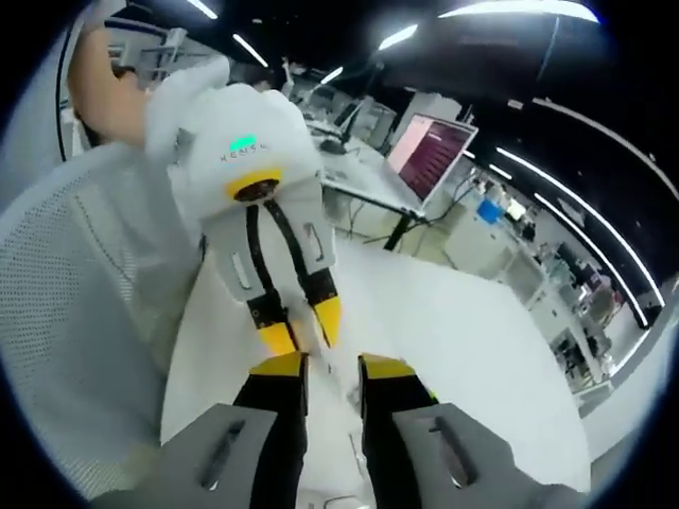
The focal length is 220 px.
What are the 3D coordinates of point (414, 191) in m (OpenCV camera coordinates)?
(0.195, -0.160, 0.521)

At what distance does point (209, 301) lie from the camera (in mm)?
259

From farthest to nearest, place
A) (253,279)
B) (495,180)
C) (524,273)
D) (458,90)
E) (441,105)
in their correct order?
(495,180) → (441,105) → (524,273) → (458,90) → (253,279)

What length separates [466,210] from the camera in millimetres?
2574

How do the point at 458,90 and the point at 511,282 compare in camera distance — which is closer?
the point at 458,90

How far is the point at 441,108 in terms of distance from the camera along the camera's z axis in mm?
3346

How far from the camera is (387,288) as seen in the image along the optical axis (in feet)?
1.46

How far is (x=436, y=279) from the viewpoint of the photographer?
565mm

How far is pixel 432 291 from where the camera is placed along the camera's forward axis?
0.51m

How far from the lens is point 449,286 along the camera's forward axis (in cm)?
56.5

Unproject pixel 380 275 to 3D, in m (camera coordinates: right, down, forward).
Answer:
(0.095, 0.042, 0.474)

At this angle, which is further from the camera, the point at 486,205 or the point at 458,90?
the point at 486,205

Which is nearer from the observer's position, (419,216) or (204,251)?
(204,251)

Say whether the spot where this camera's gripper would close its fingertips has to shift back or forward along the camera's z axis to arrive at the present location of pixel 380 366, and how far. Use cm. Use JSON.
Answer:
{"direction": "back", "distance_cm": 3.5}

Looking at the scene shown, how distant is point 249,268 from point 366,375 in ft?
0.32

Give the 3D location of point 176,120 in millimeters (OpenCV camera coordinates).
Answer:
(-66, -56, 63)

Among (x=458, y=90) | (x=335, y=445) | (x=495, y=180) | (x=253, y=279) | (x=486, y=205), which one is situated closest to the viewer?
(x=253, y=279)

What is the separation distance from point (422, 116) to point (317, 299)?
69.0 centimetres

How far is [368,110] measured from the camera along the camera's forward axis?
4414 mm

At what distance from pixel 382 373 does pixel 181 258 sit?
32.1 centimetres

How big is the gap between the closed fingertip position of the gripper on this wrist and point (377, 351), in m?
0.21

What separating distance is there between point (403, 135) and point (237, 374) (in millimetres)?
779

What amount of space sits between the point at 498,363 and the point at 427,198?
43.0cm

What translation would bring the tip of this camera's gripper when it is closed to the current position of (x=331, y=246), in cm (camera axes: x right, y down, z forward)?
(-1.4, -6.2, 2.8)

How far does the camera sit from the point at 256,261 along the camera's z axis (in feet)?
0.47

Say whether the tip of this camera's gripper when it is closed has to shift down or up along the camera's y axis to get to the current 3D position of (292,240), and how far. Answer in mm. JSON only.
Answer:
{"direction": "up", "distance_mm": 66}

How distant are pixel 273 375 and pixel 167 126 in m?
0.11
